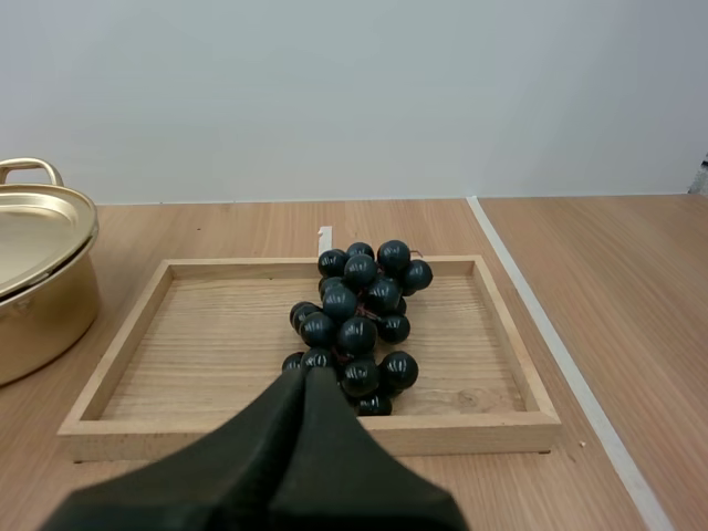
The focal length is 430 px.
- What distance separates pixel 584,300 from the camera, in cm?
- Close to 34.4 cm.
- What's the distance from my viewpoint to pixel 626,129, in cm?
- 45.9 cm from the camera.
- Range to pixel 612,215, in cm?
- Around 46.4 cm.
